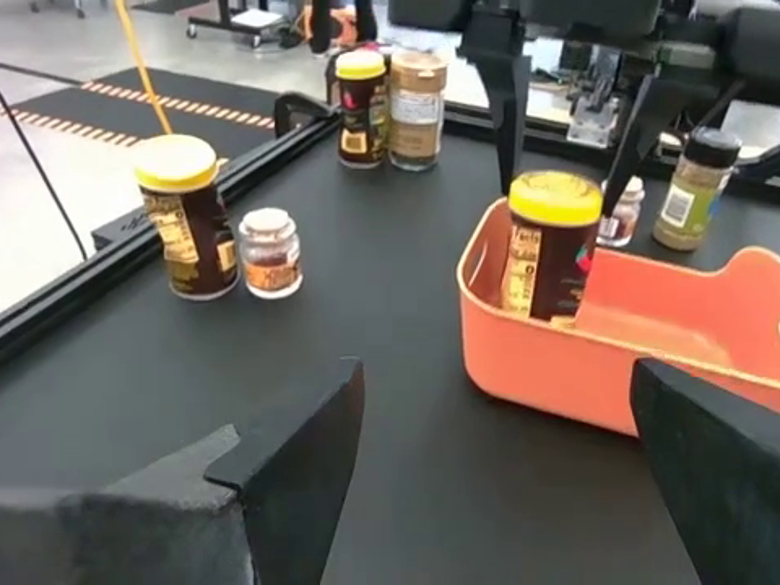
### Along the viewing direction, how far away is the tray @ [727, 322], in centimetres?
around 37.6 cm

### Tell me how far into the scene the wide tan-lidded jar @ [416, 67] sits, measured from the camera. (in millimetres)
around 527 mm

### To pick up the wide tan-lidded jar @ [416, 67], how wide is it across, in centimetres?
around 5.5 cm

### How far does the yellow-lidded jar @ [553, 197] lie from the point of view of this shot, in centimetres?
around 26.0 cm

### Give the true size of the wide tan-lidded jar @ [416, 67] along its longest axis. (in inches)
around 4.7 in

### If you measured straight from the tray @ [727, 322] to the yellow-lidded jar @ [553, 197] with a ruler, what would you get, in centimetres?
around 20.0 cm

